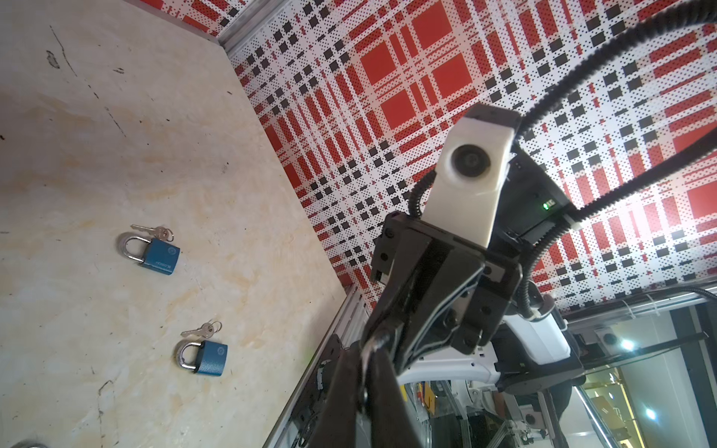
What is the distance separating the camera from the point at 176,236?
368 millimetres

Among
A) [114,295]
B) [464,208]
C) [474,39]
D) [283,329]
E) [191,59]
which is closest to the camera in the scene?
[464,208]

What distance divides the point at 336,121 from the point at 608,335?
0.860 metres

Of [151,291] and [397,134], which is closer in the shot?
[151,291]

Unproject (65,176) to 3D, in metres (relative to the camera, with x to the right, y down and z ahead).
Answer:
(-0.337, -0.047, 0.284)

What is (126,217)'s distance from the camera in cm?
32.2

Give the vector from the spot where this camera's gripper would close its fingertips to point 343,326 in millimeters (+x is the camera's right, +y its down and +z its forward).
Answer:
(-52, 202, 558)

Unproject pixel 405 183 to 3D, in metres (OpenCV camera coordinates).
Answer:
(0.113, -0.098, 0.685)

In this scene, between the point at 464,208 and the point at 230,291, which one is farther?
the point at 230,291

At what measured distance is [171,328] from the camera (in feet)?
1.049

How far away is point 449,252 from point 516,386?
14.33 inches

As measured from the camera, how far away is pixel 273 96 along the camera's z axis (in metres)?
0.711

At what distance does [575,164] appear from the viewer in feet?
1.905

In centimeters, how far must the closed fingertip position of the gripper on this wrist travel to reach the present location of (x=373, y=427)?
3.3

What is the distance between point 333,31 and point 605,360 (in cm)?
95.5

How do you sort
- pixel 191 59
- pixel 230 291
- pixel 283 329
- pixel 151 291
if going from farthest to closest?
pixel 191 59
pixel 283 329
pixel 230 291
pixel 151 291

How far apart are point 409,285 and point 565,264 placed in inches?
27.44

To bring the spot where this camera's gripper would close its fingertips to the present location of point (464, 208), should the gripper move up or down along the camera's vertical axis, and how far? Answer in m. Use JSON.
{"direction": "up", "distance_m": 0.059}

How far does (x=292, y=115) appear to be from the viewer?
712 millimetres

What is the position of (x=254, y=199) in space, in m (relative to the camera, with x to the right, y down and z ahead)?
(-0.234, -0.044, 0.539)

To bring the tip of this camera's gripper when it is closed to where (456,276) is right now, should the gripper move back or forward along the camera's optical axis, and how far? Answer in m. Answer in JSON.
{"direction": "forward", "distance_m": 0.054}

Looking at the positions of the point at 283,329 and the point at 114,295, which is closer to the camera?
the point at 114,295

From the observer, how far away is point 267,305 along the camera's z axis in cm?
46.6

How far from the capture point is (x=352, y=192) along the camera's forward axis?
2.389 feet

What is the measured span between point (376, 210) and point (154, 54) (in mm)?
554

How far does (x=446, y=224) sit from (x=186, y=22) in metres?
0.748

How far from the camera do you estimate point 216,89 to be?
55.8cm
